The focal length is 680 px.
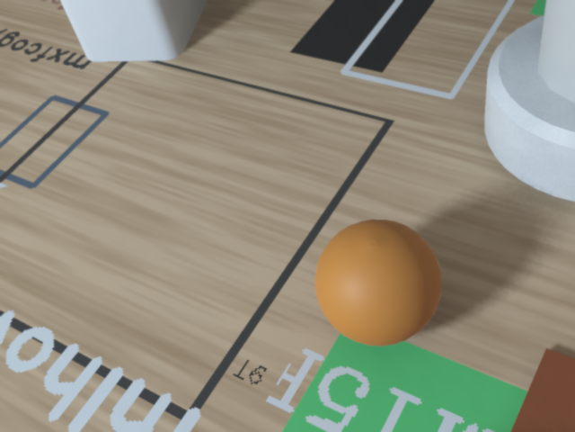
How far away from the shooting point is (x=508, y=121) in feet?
0.864

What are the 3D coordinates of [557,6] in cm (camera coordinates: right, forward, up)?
(9.4, 23.8, 7.3)

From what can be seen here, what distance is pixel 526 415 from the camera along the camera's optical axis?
0.701 feet

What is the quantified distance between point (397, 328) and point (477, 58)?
0.173 meters

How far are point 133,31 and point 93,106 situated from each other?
0.046m

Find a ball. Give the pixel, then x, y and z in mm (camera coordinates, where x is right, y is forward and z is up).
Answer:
[378, 282], at (28, 212, -20)

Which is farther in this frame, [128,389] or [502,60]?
[502,60]

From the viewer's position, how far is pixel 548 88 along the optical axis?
262 millimetres

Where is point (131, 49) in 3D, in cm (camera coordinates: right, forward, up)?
(-8.6, 37.7, 9.1)

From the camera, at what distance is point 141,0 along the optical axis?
0.351m

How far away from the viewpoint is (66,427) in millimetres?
241

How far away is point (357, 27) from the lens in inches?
14.51

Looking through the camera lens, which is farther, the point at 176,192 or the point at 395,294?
the point at 176,192

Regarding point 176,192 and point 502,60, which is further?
point 176,192

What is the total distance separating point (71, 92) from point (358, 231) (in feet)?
0.717

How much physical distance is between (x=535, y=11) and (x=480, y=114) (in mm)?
84

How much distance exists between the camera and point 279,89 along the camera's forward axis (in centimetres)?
34.5

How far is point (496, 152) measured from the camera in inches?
11.14
